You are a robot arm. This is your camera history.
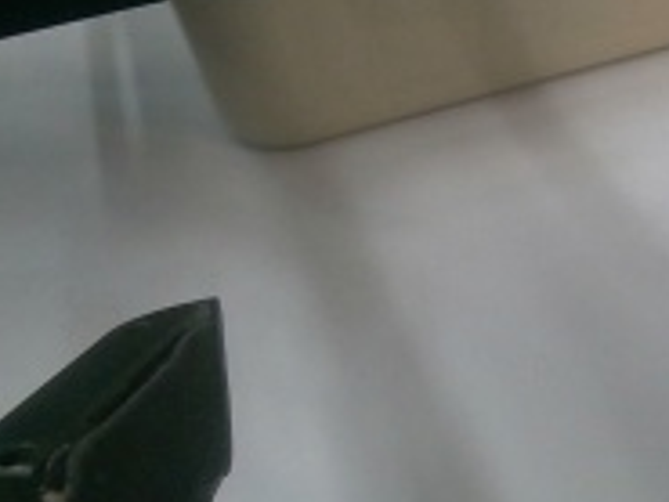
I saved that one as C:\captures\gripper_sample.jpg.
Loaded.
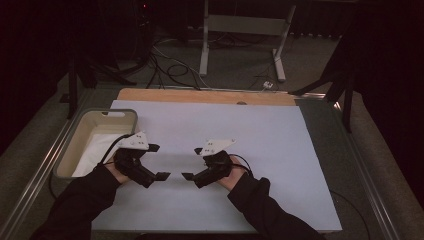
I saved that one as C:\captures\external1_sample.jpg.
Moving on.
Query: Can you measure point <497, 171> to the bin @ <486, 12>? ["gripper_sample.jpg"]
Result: 58 millimeters.
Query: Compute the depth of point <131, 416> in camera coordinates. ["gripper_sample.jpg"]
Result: 73 millimeters.
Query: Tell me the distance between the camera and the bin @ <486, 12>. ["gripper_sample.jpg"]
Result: 287 millimeters.
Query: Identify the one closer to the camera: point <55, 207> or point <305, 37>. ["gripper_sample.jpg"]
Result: Point <305, 37>.
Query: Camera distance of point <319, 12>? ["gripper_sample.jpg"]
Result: 273 millimeters.
